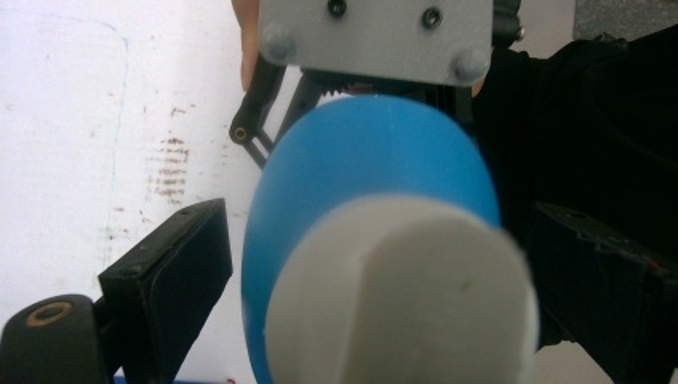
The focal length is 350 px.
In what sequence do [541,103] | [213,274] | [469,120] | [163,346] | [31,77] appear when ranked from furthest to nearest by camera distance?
[541,103], [31,77], [469,120], [213,274], [163,346]

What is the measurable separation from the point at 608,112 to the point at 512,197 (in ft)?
0.487

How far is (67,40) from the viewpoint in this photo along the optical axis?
372 mm

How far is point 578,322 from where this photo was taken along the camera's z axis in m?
0.075

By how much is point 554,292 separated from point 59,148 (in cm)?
46.2

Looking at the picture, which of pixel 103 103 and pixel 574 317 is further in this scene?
pixel 103 103

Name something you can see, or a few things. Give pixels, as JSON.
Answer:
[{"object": "white cap", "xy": [400, 295]}]

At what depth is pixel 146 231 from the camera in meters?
0.378

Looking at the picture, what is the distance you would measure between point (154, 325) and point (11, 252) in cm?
44.1

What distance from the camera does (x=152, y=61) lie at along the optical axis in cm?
37.8

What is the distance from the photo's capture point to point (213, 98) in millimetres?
383

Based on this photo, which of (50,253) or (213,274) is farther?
(50,253)

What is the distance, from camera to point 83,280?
1.225 feet

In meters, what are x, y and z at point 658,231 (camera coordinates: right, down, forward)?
(0.321, 0.039, 0.348)

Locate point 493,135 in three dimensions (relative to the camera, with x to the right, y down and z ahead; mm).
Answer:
(216, -81, 486)

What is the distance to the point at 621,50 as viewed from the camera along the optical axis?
43.9 cm

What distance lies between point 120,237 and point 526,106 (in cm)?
53.7

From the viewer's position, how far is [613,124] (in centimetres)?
38.6
